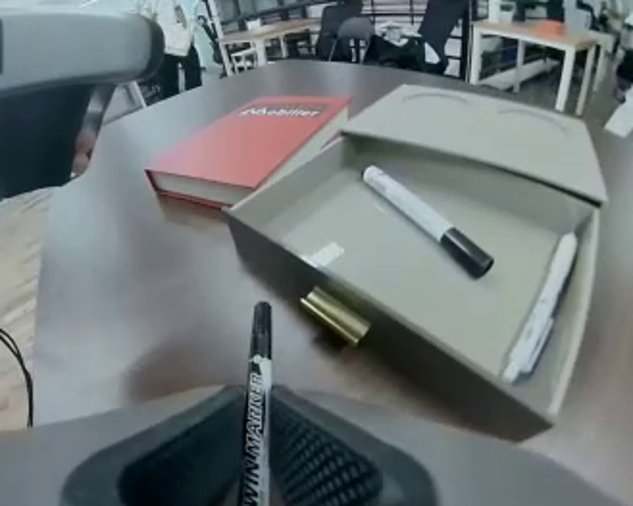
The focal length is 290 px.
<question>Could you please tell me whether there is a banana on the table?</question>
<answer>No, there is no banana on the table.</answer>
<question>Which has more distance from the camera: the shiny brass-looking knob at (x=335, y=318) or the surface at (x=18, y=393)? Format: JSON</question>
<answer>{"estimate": "surface at (x=18, y=393)"}</answer>
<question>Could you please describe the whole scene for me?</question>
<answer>A gripper holds a black and white marker above a dark table. On the table are a red book and a greyish box with a brass-coloured handle, which has a marker and a white pen inside. Other tables and some chairs can be seen in the background.</answer>
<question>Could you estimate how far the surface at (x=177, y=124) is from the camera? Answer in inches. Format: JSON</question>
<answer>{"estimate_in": 20.8}</answer>
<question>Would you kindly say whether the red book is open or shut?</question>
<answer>It is shut.</answer>
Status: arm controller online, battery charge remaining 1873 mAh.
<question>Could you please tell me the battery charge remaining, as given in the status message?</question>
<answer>1873 mAh</answer>
